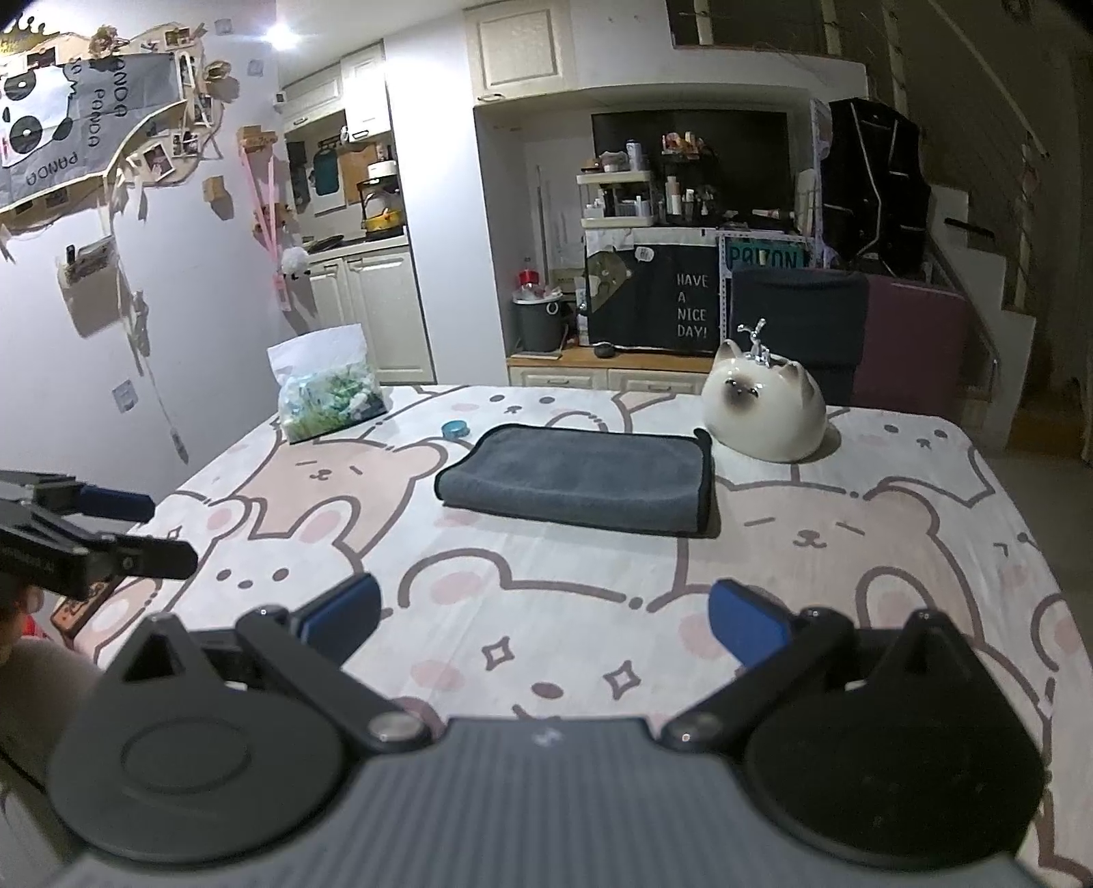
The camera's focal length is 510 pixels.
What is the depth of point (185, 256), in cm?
87.8
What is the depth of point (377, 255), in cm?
240.3
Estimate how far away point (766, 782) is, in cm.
4.3
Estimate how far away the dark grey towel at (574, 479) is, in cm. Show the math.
Physical size ~ 30.6 cm
Opposite edges: (436, 476), (712, 482)
Size in pixels = sqrt((712 - 436)**2 + (482 - 476)**2) = 276 px
Distance = focal length * physical size / size in pixels = 510 * 30.6 / 276 = 56.5 cm
